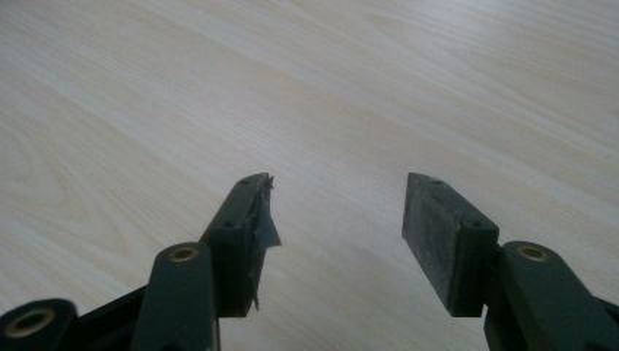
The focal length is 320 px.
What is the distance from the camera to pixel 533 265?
0.208ft

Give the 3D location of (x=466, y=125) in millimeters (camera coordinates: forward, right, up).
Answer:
(173, 86, 27)

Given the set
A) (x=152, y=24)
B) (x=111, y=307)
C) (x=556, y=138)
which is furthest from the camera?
(x=152, y=24)

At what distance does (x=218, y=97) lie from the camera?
0.628 ft

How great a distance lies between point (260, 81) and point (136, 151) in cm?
8.3

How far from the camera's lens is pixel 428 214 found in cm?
8.8

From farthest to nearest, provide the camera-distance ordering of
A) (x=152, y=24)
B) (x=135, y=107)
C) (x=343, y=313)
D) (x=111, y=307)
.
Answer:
(x=152, y=24), (x=135, y=107), (x=343, y=313), (x=111, y=307)

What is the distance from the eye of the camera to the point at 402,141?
0.564ft

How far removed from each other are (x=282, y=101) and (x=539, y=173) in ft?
0.465

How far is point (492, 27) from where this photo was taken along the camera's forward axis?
19.8 cm

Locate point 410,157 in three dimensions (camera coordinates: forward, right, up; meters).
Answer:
(0.168, 0.054, 0.009)

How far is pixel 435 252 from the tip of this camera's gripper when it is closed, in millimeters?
41

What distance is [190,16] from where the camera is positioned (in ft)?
0.720

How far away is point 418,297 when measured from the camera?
0.466 ft

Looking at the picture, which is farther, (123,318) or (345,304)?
(345,304)

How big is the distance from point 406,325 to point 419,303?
0.011 metres

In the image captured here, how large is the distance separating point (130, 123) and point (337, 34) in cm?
14.0

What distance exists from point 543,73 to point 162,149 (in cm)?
22.3

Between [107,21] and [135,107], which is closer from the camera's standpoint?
[135,107]

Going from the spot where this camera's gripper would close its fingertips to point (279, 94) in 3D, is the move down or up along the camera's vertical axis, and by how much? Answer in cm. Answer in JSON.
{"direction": "up", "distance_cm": 5.5}

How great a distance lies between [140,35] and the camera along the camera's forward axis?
0.216 meters

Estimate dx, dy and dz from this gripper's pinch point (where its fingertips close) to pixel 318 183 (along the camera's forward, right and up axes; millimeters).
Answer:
(54, -4, 2)

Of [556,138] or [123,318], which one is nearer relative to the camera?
[123,318]

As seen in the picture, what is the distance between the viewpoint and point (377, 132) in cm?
17.5

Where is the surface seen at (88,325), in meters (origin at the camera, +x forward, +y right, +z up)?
(0.058, -0.040, -0.027)

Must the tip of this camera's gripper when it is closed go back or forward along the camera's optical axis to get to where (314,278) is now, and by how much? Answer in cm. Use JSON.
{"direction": "forward", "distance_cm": 3.6}

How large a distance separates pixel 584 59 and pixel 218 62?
0.219m
